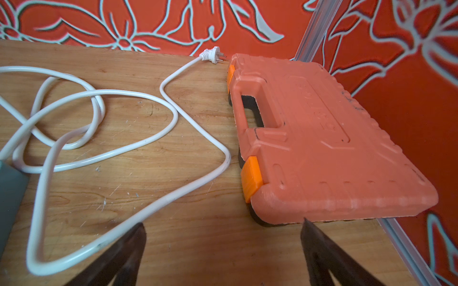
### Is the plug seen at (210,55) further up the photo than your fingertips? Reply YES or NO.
YES

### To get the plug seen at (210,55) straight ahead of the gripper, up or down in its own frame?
up

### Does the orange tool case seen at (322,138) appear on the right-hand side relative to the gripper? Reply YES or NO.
YES

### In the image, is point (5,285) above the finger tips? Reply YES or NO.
NO

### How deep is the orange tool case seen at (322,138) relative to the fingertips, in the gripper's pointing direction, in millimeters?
103 mm

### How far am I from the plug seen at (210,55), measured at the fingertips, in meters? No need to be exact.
0.36 m

